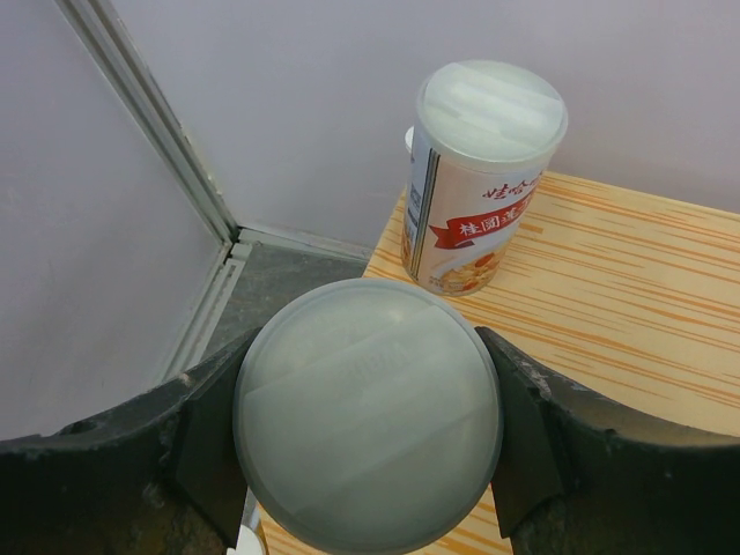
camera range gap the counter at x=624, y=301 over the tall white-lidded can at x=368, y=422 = 175 mm.
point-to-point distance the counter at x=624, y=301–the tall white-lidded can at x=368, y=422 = 235 mm.
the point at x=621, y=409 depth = 80 mm.
